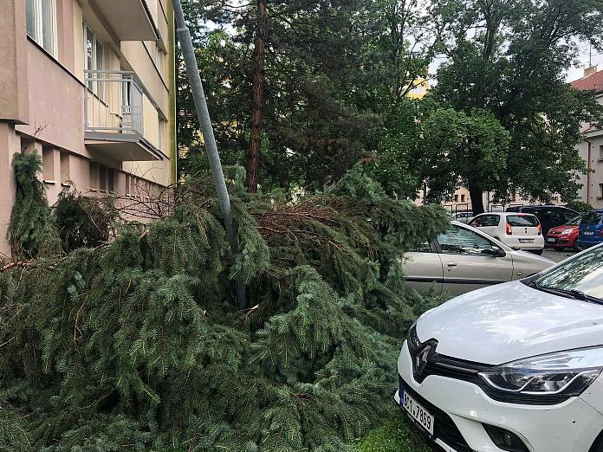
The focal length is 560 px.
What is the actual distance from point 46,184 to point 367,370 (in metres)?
6.06

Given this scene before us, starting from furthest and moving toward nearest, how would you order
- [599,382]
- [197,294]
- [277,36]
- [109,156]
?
[277,36], [109,156], [197,294], [599,382]

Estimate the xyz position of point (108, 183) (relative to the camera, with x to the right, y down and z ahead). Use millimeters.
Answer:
(-4693, -1043, 13612)

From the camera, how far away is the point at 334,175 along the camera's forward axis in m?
18.2

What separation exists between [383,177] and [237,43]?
7593mm

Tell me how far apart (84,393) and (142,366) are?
0.41 m

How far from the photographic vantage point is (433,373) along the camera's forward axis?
331 centimetres

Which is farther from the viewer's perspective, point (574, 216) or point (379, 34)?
point (574, 216)

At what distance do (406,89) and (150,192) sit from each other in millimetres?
24679

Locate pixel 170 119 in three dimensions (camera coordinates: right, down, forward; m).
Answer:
(-5.35, -4.36, 22.86)

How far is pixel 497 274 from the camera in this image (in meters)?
7.86

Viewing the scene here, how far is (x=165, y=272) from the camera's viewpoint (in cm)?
356

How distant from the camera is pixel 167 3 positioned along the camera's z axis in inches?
914

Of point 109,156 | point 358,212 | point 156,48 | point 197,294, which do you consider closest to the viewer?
point 197,294

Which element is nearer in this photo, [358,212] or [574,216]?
[358,212]

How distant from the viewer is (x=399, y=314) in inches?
208

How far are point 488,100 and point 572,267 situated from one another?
23691mm

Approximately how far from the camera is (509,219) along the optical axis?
1955 cm

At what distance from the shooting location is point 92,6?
11410 mm

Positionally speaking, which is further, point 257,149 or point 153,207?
point 257,149

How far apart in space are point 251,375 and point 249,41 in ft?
47.6

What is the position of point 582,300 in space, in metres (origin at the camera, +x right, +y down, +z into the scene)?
(1.76, 0.46, 3.53)

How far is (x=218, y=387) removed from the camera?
365 cm
